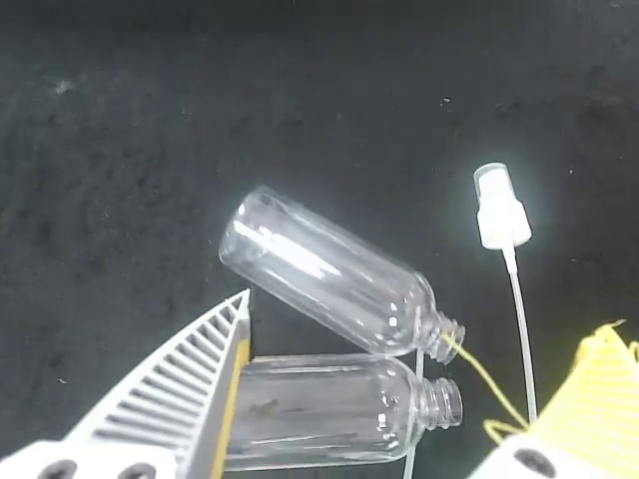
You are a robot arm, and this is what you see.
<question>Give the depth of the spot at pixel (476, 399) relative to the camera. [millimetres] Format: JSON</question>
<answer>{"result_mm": 216}</answer>
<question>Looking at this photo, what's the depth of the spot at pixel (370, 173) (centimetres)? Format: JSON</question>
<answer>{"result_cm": 27.3}</answer>
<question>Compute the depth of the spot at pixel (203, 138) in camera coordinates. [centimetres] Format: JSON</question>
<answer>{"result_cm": 29.0}</answer>
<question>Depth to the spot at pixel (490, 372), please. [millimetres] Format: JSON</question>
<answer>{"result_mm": 220}</answer>
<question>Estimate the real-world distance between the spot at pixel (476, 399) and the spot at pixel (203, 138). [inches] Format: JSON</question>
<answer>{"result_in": 8.5}</answer>
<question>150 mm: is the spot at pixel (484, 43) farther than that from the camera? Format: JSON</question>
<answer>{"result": true}</answer>
